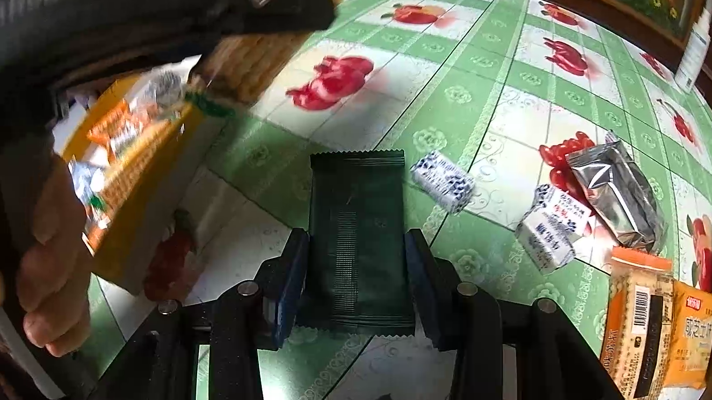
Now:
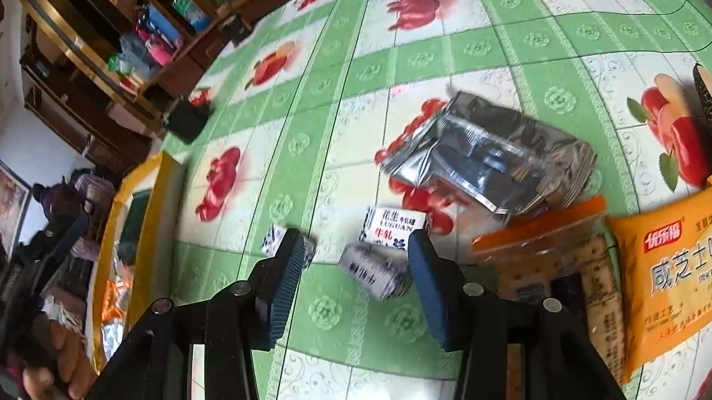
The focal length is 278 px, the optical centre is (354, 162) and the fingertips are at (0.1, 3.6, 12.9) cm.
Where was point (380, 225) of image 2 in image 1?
[558, 203]
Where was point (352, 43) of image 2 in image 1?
[512, 46]
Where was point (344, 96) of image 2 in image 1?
[508, 83]
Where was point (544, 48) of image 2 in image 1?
[652, 150]
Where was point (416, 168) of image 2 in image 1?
[594, 173]
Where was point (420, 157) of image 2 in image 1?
[601, 166]
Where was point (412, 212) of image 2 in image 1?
[581, 204]
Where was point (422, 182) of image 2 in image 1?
[592, 186]
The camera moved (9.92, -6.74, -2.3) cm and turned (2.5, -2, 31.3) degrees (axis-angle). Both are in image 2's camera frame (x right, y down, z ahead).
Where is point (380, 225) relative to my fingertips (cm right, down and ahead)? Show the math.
Match in image 1: (558, 203)
Lens distortion: too large to triangulate
Estimated depth ≈ 13.9 cm
Right of the camera = (x - centre x) · depth / focal length = (380 - 354) · 13.9 / 278 = 1.3 cm
Down from the camera = (y - centre y) · depth / focal length = (225 - 162) · 13.9 / 278 = 3.2 cm
From the fingertips = (right, down, depth) - fingertips = (1.3, 3.2, 13.9) - (0.1, 3.6, 12.9) = (1.2, -0.4, 1.0) cm
If I closed now, would that point be between the fingertips? maybe
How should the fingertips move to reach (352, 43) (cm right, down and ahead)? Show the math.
Match in image 1: (512, 46)
Lens distortion: too large to triangulate
Estimated depth ≈ 28.3 cm
Right of the camera ≈ -0.2 cm
Down from the camera ≈ -13.0 cm
From the fingertips = (right, down, depth) - fingertips = (-0.2, -13.0, 28.3) - (0.1, 3.6, 12.9) = (-0.3, -16.6, 15.4) cm
If I closed now, would that point be between the fingertips? no
